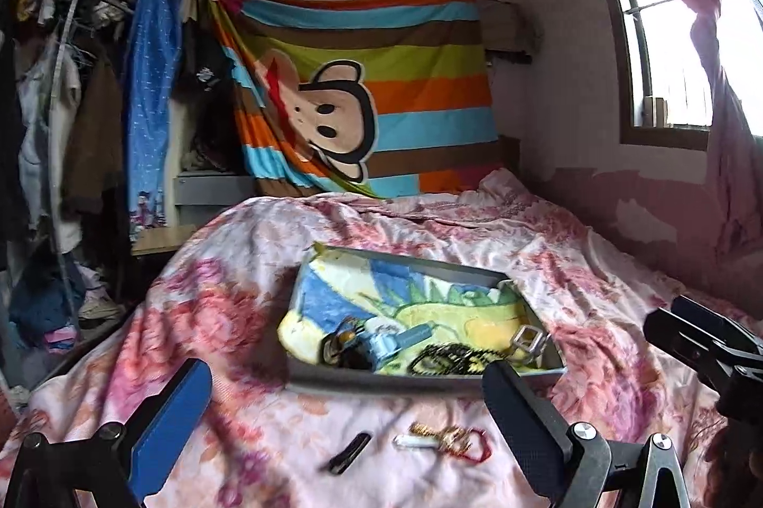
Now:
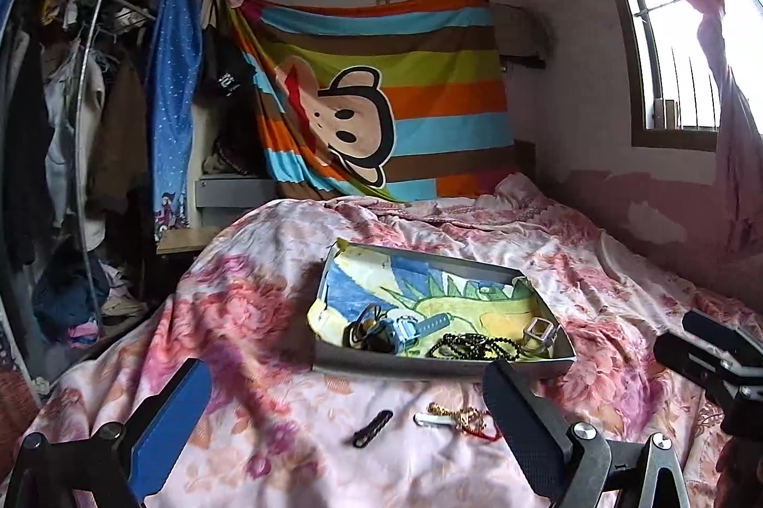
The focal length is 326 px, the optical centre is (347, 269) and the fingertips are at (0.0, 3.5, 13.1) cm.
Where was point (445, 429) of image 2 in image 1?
[427, 451]
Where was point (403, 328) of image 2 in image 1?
[382, 344]
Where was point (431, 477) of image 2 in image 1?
[413, 504]
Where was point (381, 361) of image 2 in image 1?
[358, 378]
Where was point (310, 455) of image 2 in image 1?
[282, 487]
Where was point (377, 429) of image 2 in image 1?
[355, 454]
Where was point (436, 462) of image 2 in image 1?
[418, 488]
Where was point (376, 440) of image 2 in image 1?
[353, 466]
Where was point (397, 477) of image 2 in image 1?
[377, 505]
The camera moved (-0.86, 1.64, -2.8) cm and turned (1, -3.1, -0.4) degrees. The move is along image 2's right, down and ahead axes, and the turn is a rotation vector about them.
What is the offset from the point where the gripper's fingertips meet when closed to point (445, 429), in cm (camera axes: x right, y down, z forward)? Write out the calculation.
Same point in image 1: (427, 451)
Lens distortion: too large to triangulate
Depth by eye ≈ 28.1 cm
Right of the camera ≈ 9.5 cm
Down from the camera ≈ 15.6 cm
Offset = (right, down, depth) − fingertips = (9.5, 15.6, 28.1) − (0.0, 3.5, 13.1) = (9.5, 12.1, 15.0) cm
Between the fingers? no
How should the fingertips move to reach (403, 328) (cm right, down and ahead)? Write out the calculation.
Same point in image 1: (382, 344)
Lens distortion: small
Without the rotation = (382, 344) rotated by (-1, 3.1, 0.4) degrees = (400, 351)
Shift in y = 351 − 328 = 23 px
Pixels from centre = 351 − 269 = 82 px
Depth = (focal length × move down − pixels from centre × move ahead) ÷ shift = (326 × 1.64 − 82 × (-2.8)) ÷ 23 = (534.64 − (-229.6)) ÷ 23 = 764.24 ÷ 23 = 33.2 cm
Right of the camera ≈ 5.9 cm
Down from the camera ≈ 6.2 cm
Offset = (right, down, depth) − fingertips = (5.9, 6.2, 33.2) − (0.0, 3.5, 13.1) = (5.9, 2.7, 20.1) cm
Between the fingers? no
